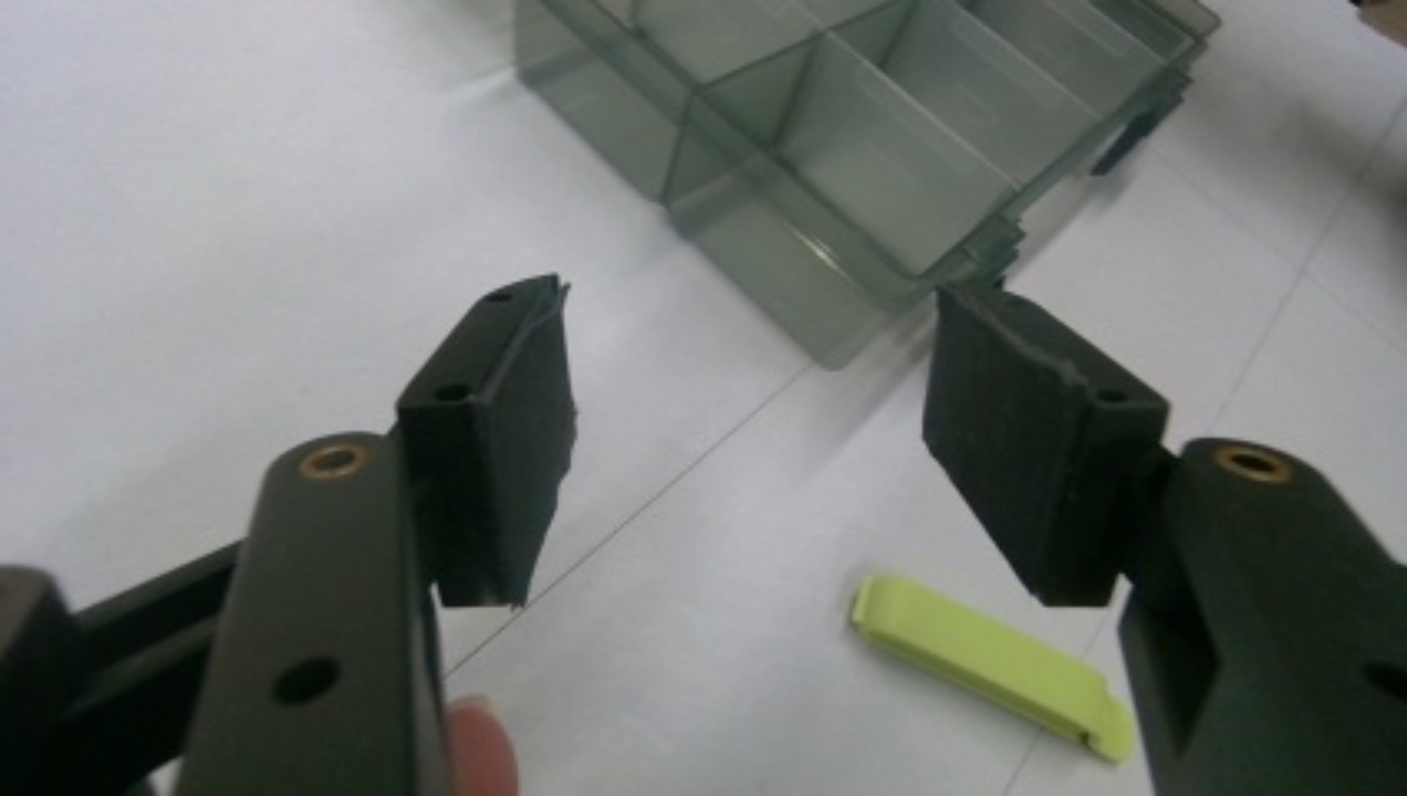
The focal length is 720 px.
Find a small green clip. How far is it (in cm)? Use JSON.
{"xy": [917, 621], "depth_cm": 14.6}
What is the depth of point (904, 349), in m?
0.19
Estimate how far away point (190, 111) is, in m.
0.17
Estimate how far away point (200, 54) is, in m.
0.18
